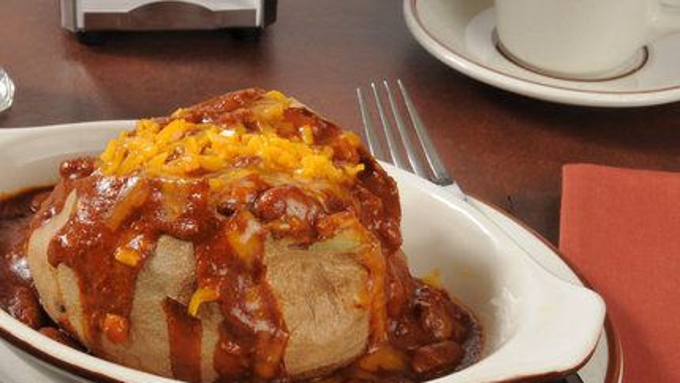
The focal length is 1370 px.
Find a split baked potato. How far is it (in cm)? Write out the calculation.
Position in the image: (241, 254)
Edge pixels: (41, 206), (468, 314)
Size in the image = √((468 − 41)² + (314 − 206)²) = 440 px
Physical size ≈ 15.4 cm
Distance = focal length × physical size / size in the image = 1370 × 15.4 / 440 = 48.0 cm
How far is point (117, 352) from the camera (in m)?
0.485
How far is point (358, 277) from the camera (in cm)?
48.0
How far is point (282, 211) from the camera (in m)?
0.463
